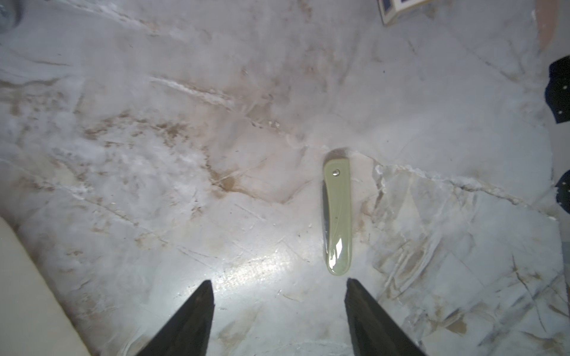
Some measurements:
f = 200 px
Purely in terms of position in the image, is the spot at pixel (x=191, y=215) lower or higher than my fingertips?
higher
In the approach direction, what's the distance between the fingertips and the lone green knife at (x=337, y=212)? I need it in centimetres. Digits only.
7.8
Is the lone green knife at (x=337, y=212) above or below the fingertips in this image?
above
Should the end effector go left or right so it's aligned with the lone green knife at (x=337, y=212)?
right
